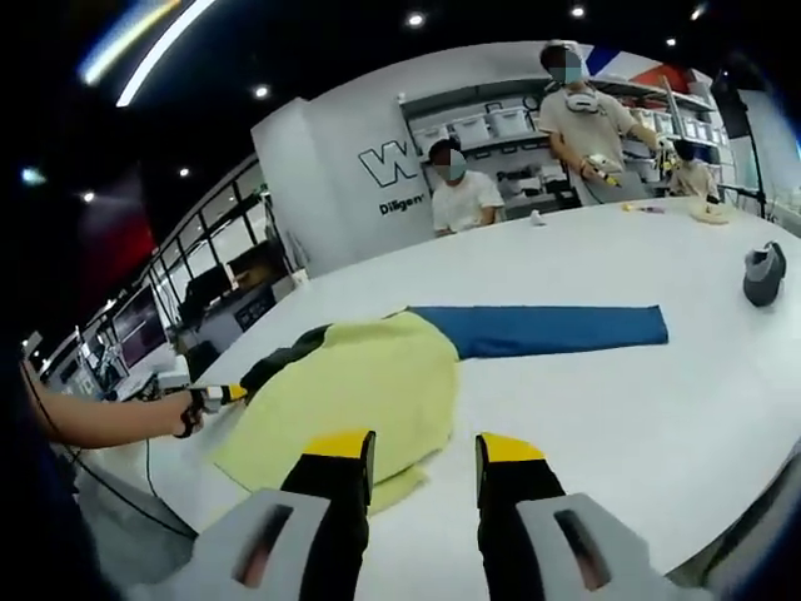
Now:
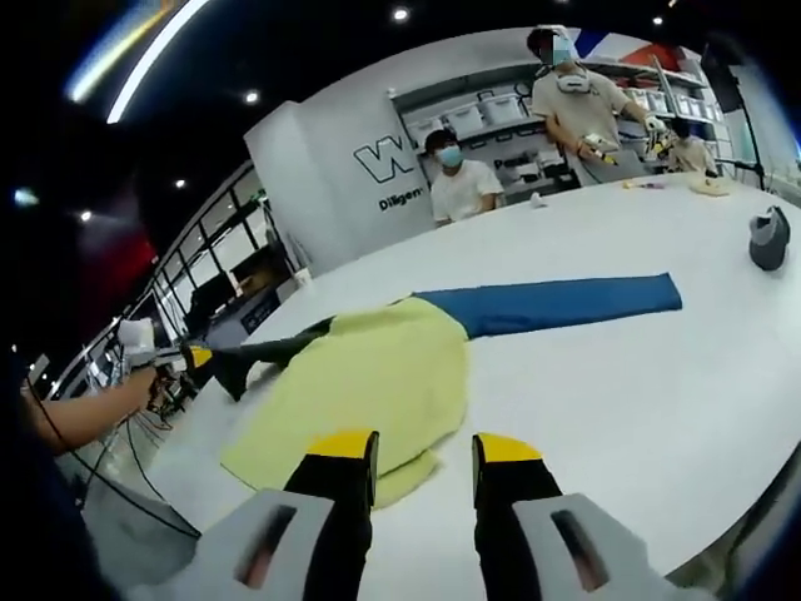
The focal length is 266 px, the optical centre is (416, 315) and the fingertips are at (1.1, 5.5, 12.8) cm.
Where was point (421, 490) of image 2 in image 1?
[406, 501]
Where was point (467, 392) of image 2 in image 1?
[455, 412]
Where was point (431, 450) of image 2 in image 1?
[417, 465]
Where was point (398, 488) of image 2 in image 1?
[384, 499]
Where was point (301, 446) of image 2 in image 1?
[295, 450]
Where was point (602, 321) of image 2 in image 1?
[591, 350]
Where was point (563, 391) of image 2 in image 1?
[547, 417]
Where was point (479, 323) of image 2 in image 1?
[471, 344]
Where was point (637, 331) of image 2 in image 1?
[625, 361]
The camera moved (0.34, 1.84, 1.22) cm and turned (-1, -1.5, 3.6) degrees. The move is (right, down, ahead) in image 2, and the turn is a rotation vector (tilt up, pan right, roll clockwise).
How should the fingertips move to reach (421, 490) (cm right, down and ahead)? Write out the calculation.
Match in image 1: (406, 501)
Lens distortion: too large to triangulate
Estimated depth ≈ 18.5 cm
Right of the camera ≈ 0.4 cm
Down from the camera ≈ 14.3 cm
Offset = (right, down, depth) − fingertips = (0.4, 14.3, 18.5) − (1.1, 5.5, 12.8) = (-0.7, 8.8, 5.7) cm
Between the fingers? no
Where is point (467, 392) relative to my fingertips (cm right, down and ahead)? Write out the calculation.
Match in image 1: (455, 412)
Lens distortion: too large to triangulate
Estimated depth ≈ 26.8 cm
Right of the camera ≈ 5.4 cm
Down from the camera ≈ 8.1 cm
Offset = (right, down, depth) − fingertips = (5.4, 8.1, 26.8) − (1.1, 5.5, 12.8) = (4.3, 2.6, 14.0) cm
Between the fingers? no
